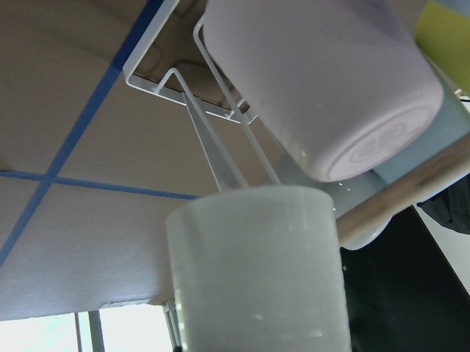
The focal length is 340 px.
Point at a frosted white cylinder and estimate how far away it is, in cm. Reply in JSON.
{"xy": [258, 284], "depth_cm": 9.9}
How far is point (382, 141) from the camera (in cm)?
12.5
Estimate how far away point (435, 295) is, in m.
0.516
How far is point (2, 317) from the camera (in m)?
0.552
